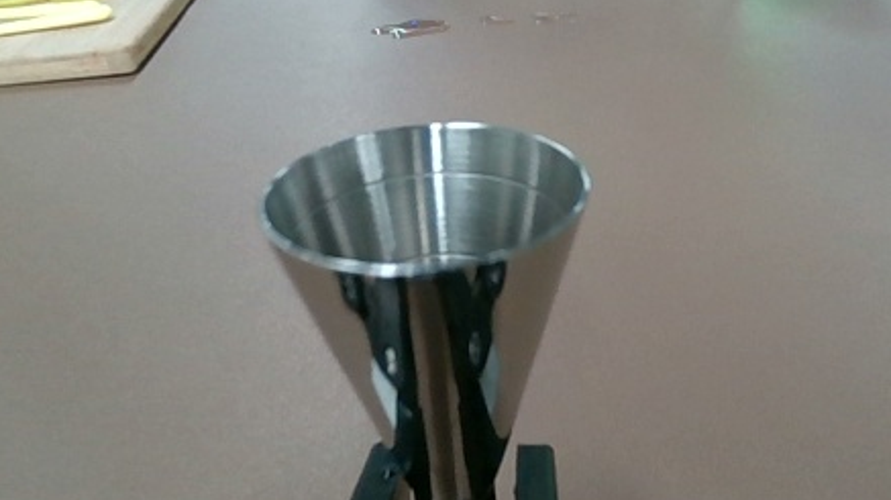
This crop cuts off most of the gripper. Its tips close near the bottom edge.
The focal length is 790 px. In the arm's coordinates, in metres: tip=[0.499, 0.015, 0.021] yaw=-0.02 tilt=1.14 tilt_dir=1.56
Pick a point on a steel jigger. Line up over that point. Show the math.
Steel jigger: pixel (431, 245)
Spot straight below the gripper: (460, 491)
Offset right in the picture ≈ 0.000 m
Offset up in the picture ≈ -0.003 m
Picture right, in the arm's axes = (cos(yaw), sin(yaw)) = (cos(-0.02), sin(-0.02)) = (1.000, -0.020)
Picture up, in the arm's axes = (-sin(yaw), cos(yaw)) = (0.020, 1.000)
Move = offset right · picture right + offset up · picture up = 0.000 · (1.000, -0.020) + (-0.003) · (0.020, 1.000) = (0.000, -0.003) m
Target = tip + move = (0.499, 0.015) + (0.000, -0.003) = (0.499, 0.012) m
Length of the move = √(0.000² + (-0.003)²) = 0.003 m
Lined up to begin with (within 0.02 m)? 0.003 < 0.02, so yes
